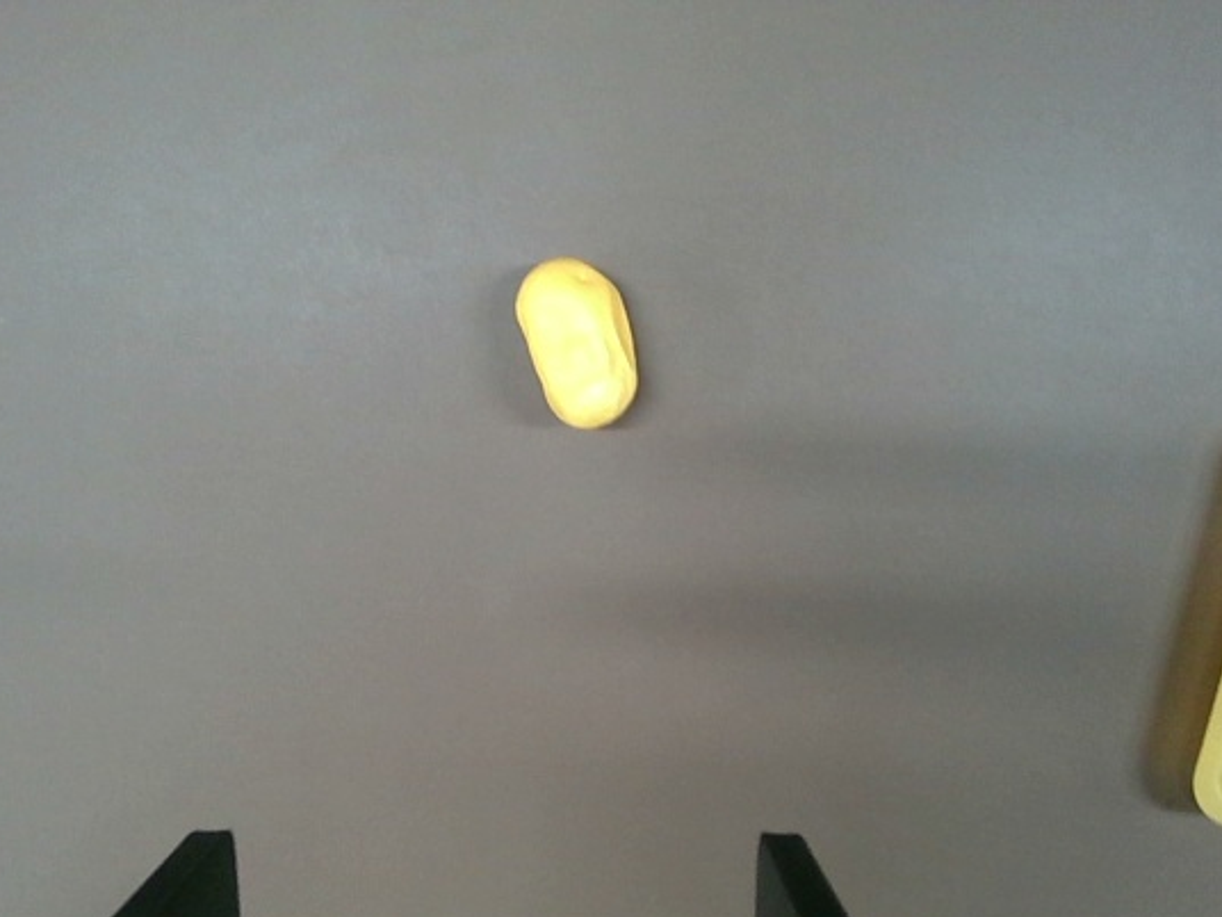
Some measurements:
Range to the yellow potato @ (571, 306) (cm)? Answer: 44.4 cm
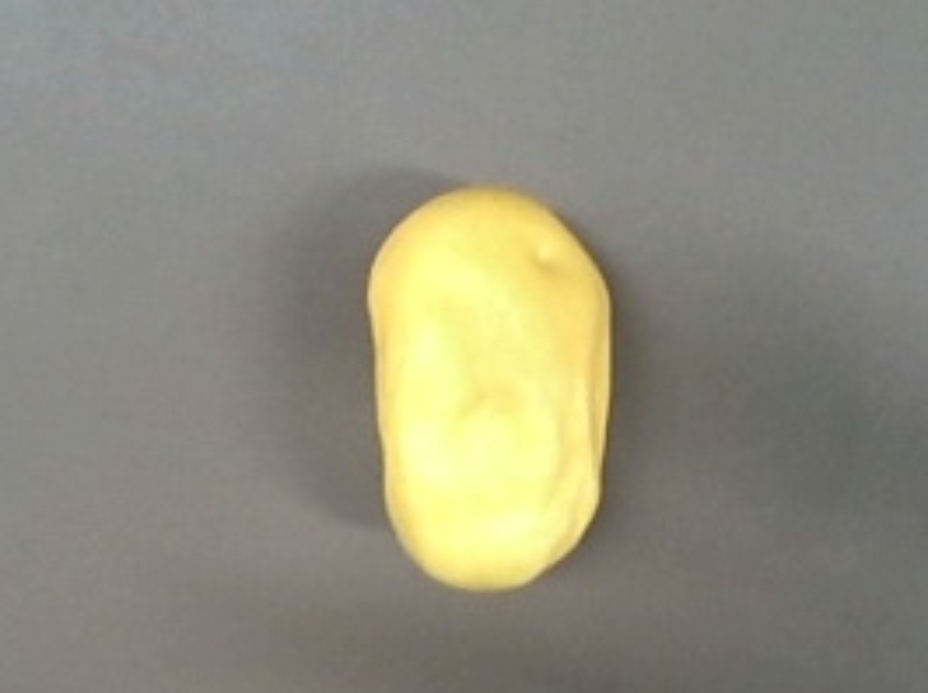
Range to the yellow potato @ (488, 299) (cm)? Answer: 27.0 cm
